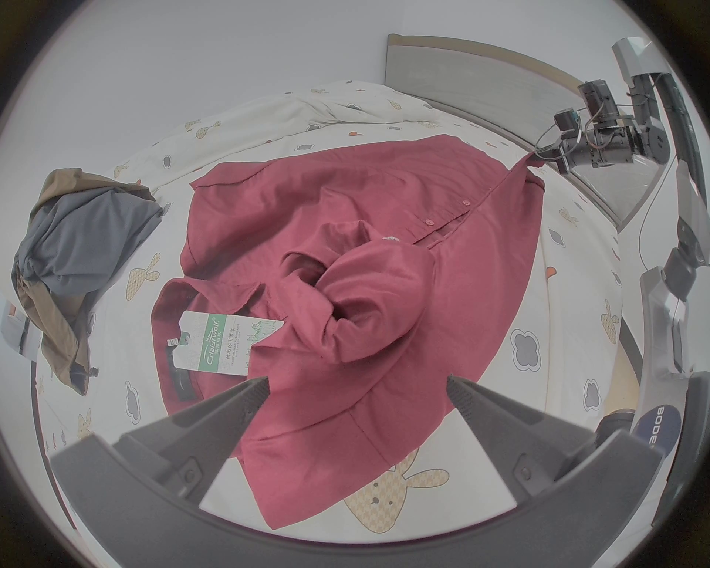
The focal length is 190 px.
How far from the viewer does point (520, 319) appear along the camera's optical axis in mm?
167

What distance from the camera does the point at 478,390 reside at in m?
0.07

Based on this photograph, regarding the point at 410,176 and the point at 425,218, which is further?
the point at 410,176

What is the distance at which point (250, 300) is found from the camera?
0.564 feet

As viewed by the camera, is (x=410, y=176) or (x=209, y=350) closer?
(x=209, y=350)

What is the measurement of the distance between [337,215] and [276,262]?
9.4cm

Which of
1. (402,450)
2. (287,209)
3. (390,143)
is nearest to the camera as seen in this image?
(402,450)

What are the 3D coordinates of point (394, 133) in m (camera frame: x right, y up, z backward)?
(0.107, 0.416, -0.437)

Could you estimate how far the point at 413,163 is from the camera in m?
0.32

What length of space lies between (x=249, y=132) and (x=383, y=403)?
2.116ft

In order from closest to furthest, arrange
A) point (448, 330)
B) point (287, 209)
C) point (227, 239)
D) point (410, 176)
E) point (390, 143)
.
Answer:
point (448, 330) < point (227, 239) < point (287, 209) < point (410, 176) < point (390, 143)

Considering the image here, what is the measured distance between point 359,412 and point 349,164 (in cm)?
30.4

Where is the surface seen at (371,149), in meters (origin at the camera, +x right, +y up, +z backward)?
(0.030, 0.254, -0.315)

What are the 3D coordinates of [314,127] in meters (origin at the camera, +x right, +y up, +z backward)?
(-0.118, 0.456, -0.452)

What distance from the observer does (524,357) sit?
14.6cm

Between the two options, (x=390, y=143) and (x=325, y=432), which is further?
(x=390, y=143)

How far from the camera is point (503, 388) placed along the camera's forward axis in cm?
13.4

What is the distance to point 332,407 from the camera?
0.394 ft

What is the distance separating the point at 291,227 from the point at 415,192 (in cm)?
18.8

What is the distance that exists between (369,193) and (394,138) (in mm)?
297

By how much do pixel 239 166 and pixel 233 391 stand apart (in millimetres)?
248

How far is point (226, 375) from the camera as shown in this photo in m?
0.12

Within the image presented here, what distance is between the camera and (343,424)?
116 mm
